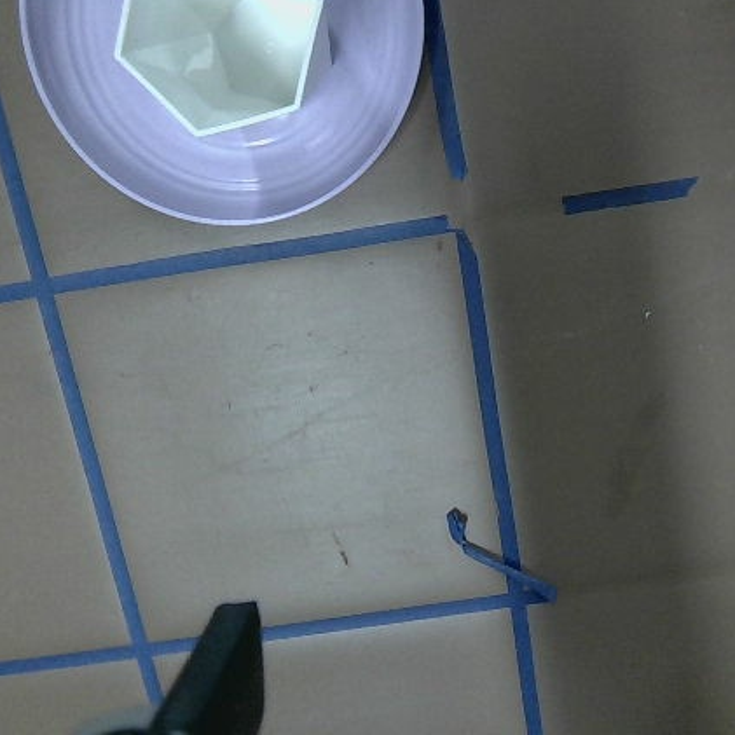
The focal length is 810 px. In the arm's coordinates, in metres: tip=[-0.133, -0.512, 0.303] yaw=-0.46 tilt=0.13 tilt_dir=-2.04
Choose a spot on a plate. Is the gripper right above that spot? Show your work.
Plate: at (238, 185)
Going straight down, the gripper lands at: (472, 292)
Error right in the image ≈ -0.125 m
Error up in the image ≈ 0.062 m
Image right, in the arm's axes = (cos(yaw), sin(yaw)) = (cos(-0.46), sin(-0.46)) = (0.896, -0.444)
Image up, in the arm's axes = (-sin(yaw), cos(yaw)) = (0.444, 0.896)
Move = error right * image right + error up * image up = -0.125 * (0.896, -0.444) + 0.062 * (0.444, 0.896) = (-0.084, 0.111) m
Goal = tip + move = (-0.133, -0.512) + (-0.084, 0.111) = (-0.217, -0.401) m
Length of the move = sqrt((-0.084)^2 + 0.111^2) = 0.139 m
Lined up (within 0.02 m)? 0.139 >= 0.02, so no
